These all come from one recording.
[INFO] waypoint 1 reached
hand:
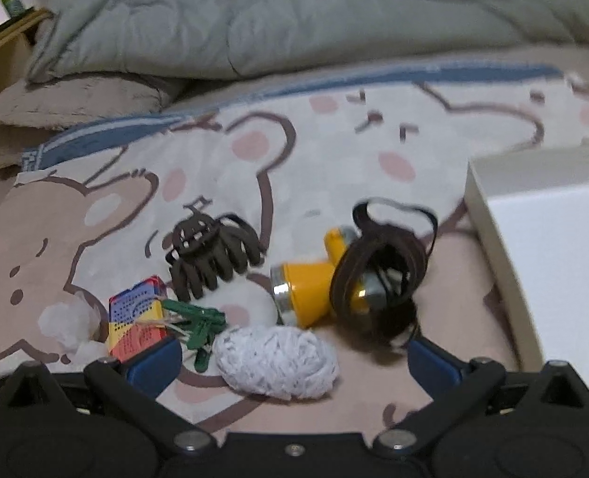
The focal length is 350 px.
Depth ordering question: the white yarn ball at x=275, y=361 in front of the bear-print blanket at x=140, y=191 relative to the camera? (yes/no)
Yes.

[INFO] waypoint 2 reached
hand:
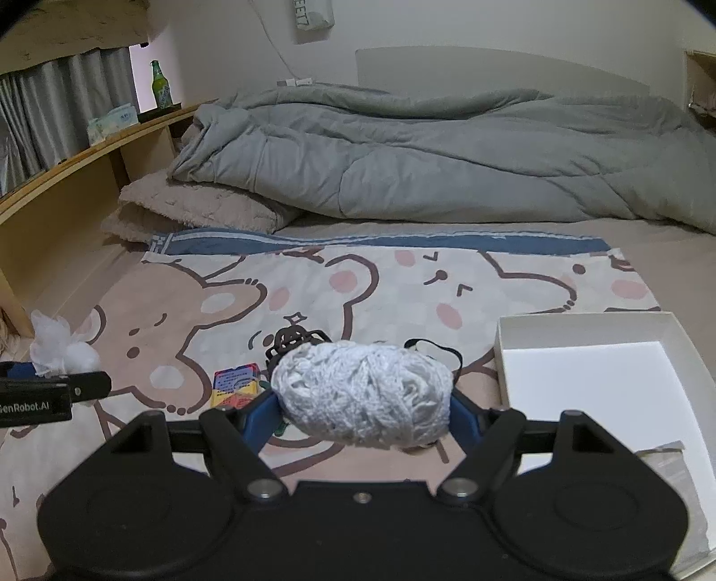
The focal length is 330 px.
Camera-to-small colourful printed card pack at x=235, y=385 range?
Approx. 14.3 inches.

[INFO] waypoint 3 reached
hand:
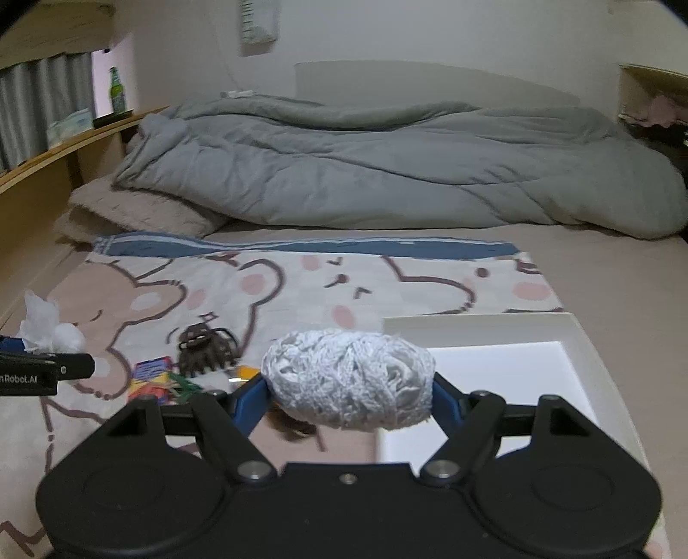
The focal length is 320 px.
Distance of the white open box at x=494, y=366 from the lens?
Approx. 14.3 inches.

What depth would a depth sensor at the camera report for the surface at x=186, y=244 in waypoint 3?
Approx. 24.1 inches.

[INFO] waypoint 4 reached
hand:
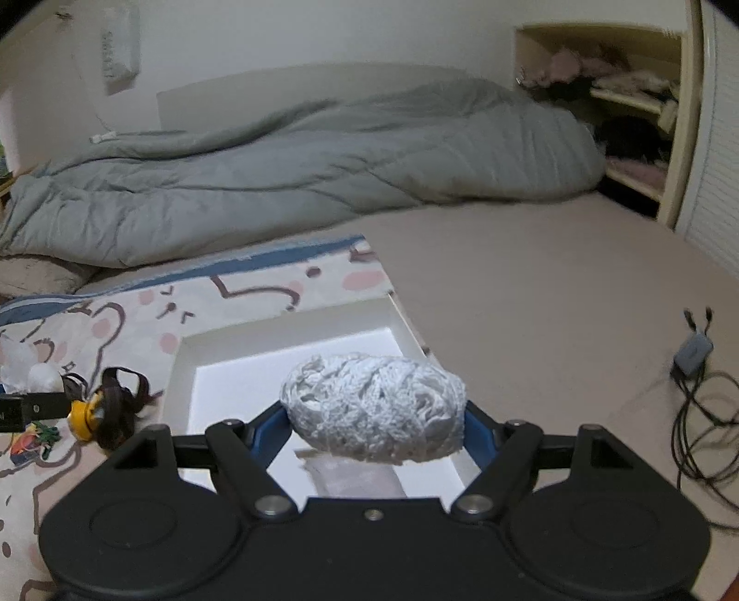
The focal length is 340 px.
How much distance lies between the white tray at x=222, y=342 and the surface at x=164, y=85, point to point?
Approx. 42.1 inches.

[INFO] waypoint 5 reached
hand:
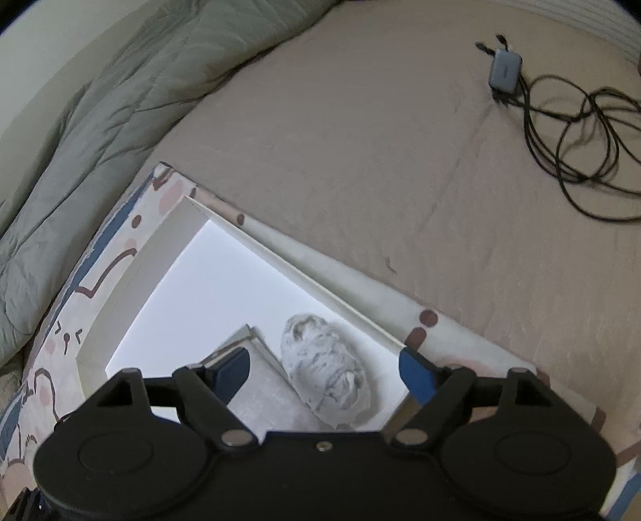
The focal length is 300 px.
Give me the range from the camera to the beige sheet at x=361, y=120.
Approx. 14.0 inches.

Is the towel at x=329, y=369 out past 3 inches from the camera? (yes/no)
Yes.

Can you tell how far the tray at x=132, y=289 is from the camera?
Approx. 12.2 inches.

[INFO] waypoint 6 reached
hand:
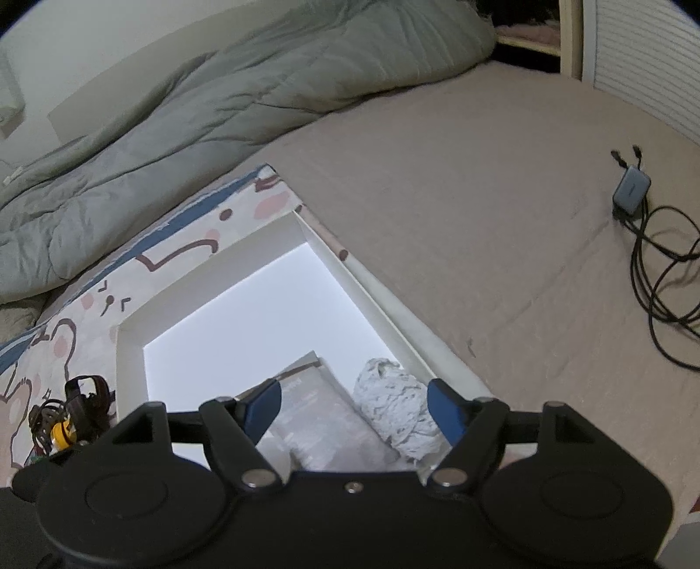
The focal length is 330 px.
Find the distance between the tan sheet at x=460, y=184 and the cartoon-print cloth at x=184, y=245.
Approx. 16.7 inches.

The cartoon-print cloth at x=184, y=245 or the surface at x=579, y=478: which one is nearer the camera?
The surface at x=579, y=478.

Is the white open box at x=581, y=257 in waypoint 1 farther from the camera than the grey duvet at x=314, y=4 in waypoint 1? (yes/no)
No.

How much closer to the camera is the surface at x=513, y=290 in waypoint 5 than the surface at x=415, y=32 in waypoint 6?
17.3 inches.

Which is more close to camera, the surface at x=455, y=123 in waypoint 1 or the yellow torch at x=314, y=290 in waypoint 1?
The yellow torch at x=314, y=290 in waypoint 1.

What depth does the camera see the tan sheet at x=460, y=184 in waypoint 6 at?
Approx. 16.5 inches.

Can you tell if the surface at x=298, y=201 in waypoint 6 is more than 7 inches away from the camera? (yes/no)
Yes.

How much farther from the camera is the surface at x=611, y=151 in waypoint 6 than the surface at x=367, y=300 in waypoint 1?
7.7 inches.

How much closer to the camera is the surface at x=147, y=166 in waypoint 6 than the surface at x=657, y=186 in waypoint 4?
6.4 inches.

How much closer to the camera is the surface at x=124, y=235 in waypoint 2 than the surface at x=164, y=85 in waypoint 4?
5.1 inches.

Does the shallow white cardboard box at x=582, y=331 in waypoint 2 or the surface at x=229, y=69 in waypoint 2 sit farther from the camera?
The surface at x=229, y=69 in waypoint 2.

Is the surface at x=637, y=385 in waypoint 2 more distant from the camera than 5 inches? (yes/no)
Yes.

